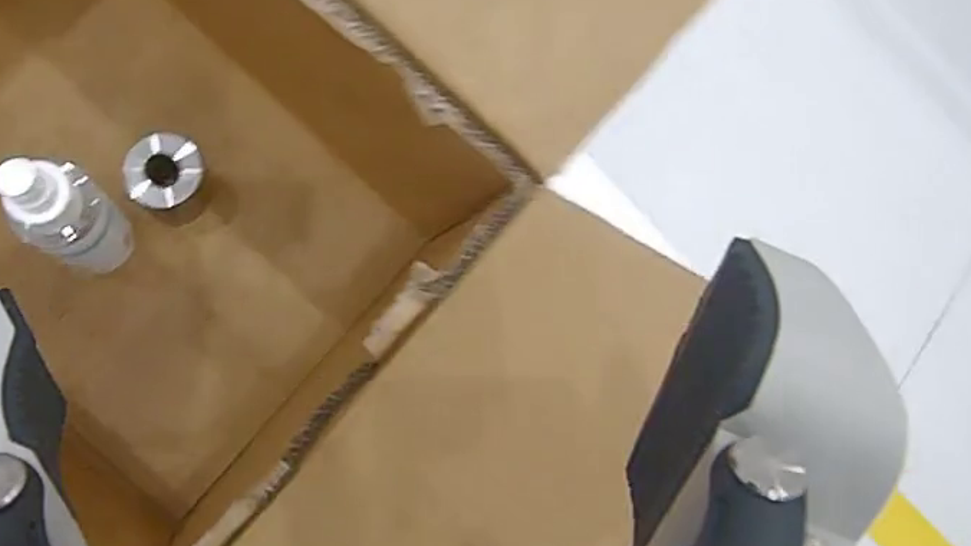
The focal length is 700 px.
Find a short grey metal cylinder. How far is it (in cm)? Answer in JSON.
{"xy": [163, 170], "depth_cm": 36.0}
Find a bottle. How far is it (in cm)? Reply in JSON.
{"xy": [53, 206], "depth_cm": 28.2}
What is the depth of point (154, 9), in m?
0.407
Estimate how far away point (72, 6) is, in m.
0.399
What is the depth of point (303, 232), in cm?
40.5
